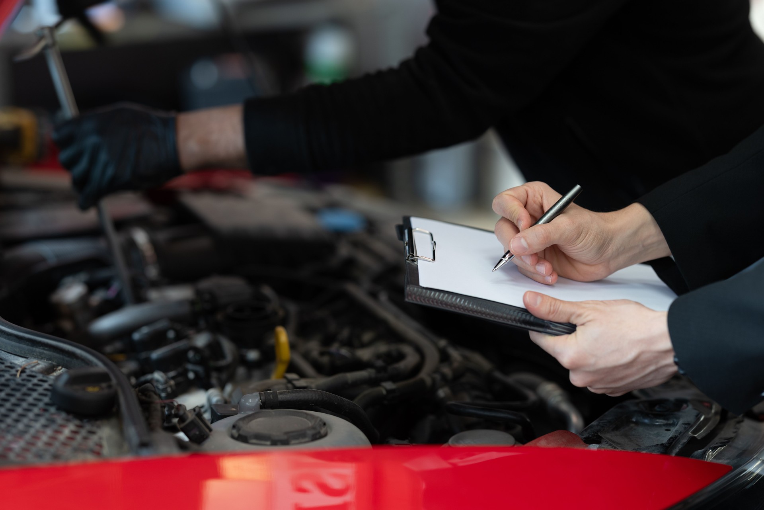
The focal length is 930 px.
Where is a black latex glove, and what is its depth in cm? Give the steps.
Position in the image: (118, 151)
Endpoints: (59, 158), (175, 143)
Size in pixels = sqrt((175 - 59)**2 + (158 - 143)**2) = 117 px
Actual size ~ 15.2 cm
Distance from the camera = focal length * actual size / size in pixels = 930 * 15.2 / 117 = 120.8 cm
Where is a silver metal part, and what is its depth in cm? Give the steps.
Position in the image: (73, 112)
Endpoints: (41, 29), (133, 302)
Size in pixels = sqrt((133 - 41)**2 + (302 - 29)**2) = 288 px
Actual size ~ 40.4 cm
Distance from the camera = focal length * actual size / size in pixels = 930 * 40.4 / 288 = 130.5 cm
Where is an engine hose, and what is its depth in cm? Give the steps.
Position in the image: (319, 404)
Endpoints: (260, 392), (376, 429)
Size in pixels = sqrt((376 - 260)**2 + (429 - 392)**2) = 122 px
Actual size ~ 12.0 cm
Distance from the camera = focal length * actual size / size in pixels = 930 * 12.0 / 122 = 91.5 cm
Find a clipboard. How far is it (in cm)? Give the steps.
Position in the image: (501, 292)
Endpoints: (407, 262), (668, 306)
Size in pixels = sqrt((668 - 407)**2 + (306 - 262)**2) = 265 px
Actual size ~ 26.9 cm
Distance from the camera = focal length * actual size / size in pixels = 930 * 26.9 / 265 = 94.4 cm
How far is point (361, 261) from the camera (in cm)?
158.2
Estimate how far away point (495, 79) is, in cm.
118.2
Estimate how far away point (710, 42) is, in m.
1.221
